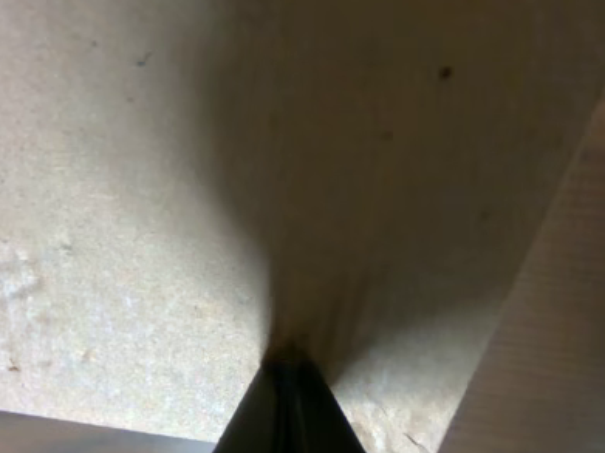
<question>How far is the spot at (553, 345) to the spot at (491, 416) (inches)? Roughly is fine.</question>
<answer>Around 2 inches, point to point.</answer>
<question>Which one's further back, the spot at (305, 410) or the spot at (553, 345)?</question>
<answer>My answer is the spot at (553, 345).</answer>
<question>Quick check: how far is the spot at (305, 410) from the spot at (525, 374) (inches)? Roughly is fine.</question>
<answer>Roughly 7 inches in a straight line.</answer>
